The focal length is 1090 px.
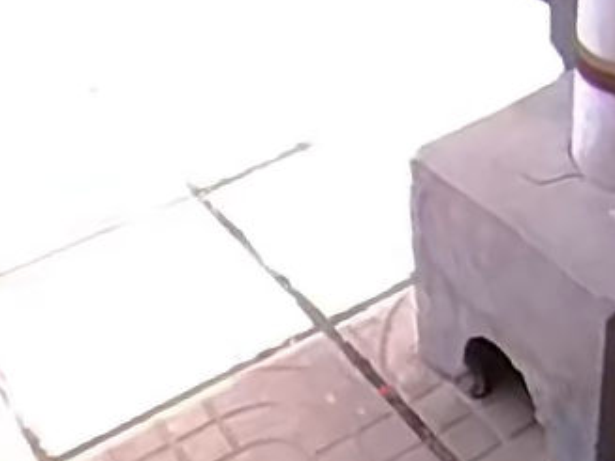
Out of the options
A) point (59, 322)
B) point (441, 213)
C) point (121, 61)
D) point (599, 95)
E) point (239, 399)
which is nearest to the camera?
point (599, 95)

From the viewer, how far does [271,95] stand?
1404mm

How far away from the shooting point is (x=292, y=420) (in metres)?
1.03

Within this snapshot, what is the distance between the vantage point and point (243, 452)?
101.1 cm

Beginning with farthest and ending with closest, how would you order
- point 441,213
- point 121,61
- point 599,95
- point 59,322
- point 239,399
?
point 121,61
point 59,322
point 239,399
point 441,213
point 599,95

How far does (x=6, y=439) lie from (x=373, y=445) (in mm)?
356

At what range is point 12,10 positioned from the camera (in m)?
1.71

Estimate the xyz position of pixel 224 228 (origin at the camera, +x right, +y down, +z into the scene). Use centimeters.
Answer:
(-8.9, -0.1, 125.2)

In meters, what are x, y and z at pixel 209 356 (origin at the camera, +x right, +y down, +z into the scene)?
(-0.096, 0.127, 1.115)

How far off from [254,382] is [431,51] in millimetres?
487

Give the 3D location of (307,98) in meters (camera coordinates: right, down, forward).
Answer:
(0.003, -0.161, 1.378)

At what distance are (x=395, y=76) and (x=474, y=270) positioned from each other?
1.605 ft

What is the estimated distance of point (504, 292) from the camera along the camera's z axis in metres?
0.86

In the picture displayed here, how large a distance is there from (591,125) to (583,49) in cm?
5.9

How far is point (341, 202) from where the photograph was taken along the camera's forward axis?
1.21 m

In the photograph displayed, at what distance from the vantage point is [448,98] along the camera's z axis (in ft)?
4.10

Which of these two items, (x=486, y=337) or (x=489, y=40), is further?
(x=489, y=40)

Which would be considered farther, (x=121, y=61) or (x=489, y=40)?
(x=121, y=61)

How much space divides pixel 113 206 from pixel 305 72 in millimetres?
293

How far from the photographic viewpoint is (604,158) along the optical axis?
82.2cm

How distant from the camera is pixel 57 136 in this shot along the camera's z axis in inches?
56.59

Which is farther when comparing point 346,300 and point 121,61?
point 121,61

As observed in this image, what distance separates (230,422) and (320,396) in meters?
0.09
